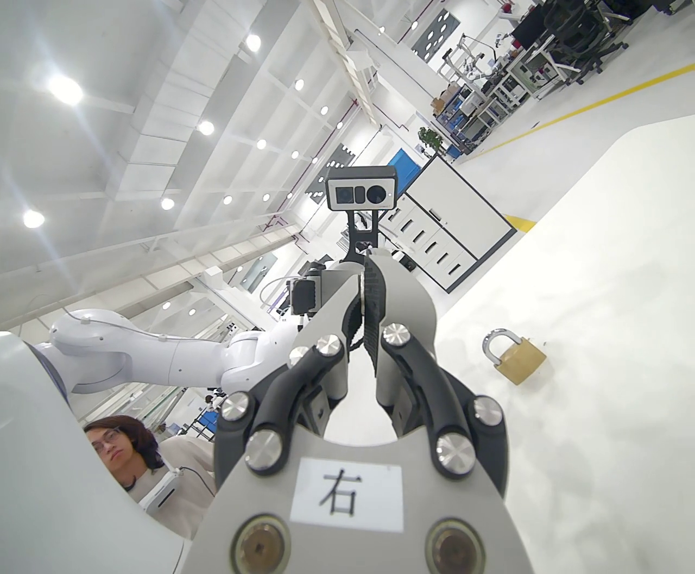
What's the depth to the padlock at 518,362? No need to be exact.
about 27 centimeters
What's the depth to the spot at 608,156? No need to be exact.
about 38 centimeters
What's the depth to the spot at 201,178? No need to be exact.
about 416 centimeters
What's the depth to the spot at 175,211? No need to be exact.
about 420 centimeters
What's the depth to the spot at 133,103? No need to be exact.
about 255 centimeters
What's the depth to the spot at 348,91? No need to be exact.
about 604 centimeters
